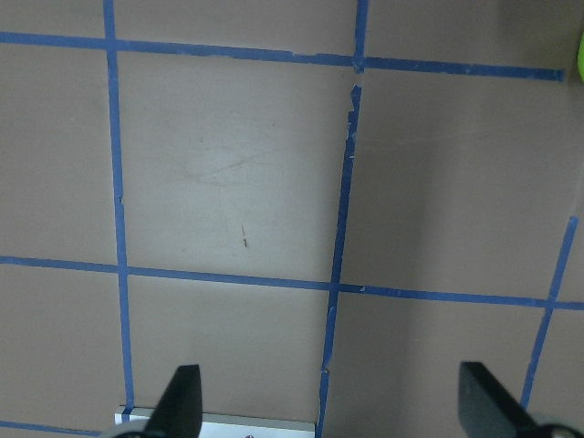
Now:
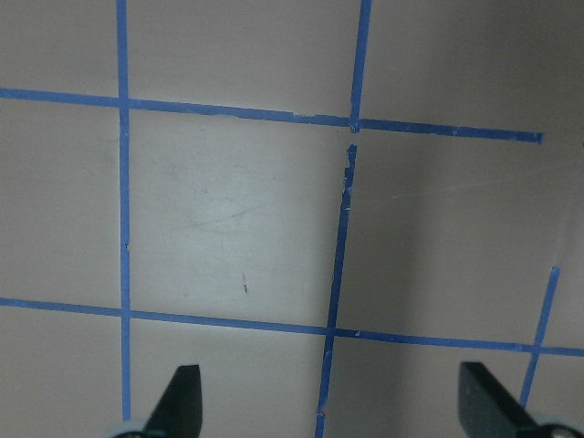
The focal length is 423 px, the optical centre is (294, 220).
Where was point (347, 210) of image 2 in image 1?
[351, 158]
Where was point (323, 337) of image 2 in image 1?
[327, 292]
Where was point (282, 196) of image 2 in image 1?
[282, 144]
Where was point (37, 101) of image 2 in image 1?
[20, 45]
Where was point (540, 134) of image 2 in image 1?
[561, 71]
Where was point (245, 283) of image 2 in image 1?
[244, 237]
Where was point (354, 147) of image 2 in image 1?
[358, 89]
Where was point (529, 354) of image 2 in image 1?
[543, 309]
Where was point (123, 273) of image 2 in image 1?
[118, 228]
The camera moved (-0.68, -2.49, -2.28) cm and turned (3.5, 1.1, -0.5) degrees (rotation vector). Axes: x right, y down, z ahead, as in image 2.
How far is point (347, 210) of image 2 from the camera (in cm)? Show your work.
In image 1: (351, 158)
Lens distortion: small
Without the rotation = (351, 158) rotated by (-3.5, -1.1, 0.5) degrees = (343, 185)
Shift in y = 185 − 210 = -25 px
Pixels from centre = 185 − 220 = -35 px
Depth = (focal length × move down − pixels from centre × move ahead) / shift = (423 × (-2.49) − (-35) × (-2.28)) / (-25) = (-1053.27 − 79.8) / (-25) = -1133.07 / (-25) = 45.3 cm
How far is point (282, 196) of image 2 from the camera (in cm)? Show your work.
In image 1: (282, 144)
Lens distortion: small
Without the rotation = (282, 144) rotated by (-3.5, -1.1, 0.5) degrees = (275, 170)
Shift in y = 170 − 196 = -26 px
Pixels from centre = 170 − 220 = -50 px
Depth = (focal length × move down − pixels from centre × move ahead) / shift = (423 × (-2.49) − (-50) × (-2.28)) / (-26) = (-1053.27 − 114) / (-26) = -1167.27 / (-26) = 44.9 cm
